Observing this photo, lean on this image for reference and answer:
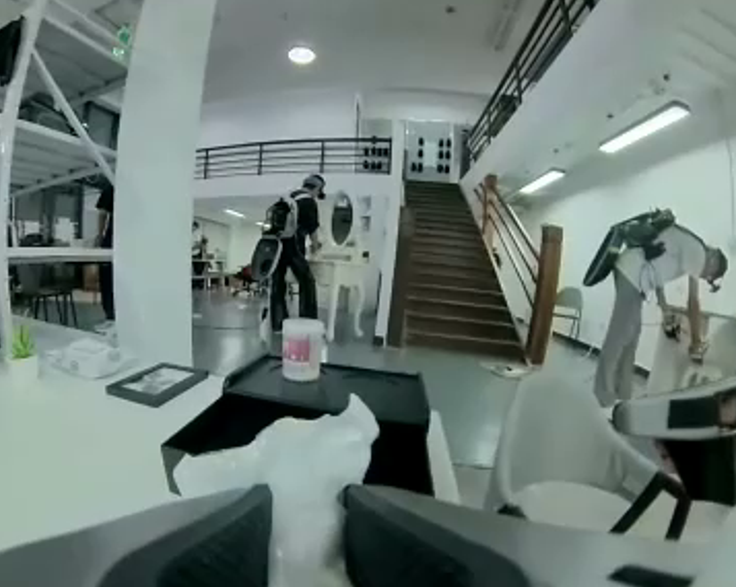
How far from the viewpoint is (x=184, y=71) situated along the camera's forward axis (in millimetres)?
1027

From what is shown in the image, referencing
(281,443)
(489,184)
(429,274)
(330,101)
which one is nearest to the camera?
(281,443)

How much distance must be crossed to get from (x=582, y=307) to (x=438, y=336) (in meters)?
2.43

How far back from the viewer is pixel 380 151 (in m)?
6.34

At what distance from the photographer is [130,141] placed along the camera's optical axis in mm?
947

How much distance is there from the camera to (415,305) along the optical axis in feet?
11.35

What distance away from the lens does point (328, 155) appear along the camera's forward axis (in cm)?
636.6

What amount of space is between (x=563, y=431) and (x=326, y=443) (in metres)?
0.81

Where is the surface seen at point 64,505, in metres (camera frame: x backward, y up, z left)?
(-0.161, -0.192, 0.273)

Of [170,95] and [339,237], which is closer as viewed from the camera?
[170,95]

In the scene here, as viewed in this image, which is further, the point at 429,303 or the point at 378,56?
the point at 378,56

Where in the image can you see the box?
(332, 398)

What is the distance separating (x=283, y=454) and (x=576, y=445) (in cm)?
85.7

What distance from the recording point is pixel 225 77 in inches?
212.80

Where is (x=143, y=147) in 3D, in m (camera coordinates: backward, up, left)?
(-0.967, 0.598, 0.834)

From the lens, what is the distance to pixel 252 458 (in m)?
0.09

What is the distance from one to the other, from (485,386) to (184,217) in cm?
216.7

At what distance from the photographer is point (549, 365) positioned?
113.28 inches
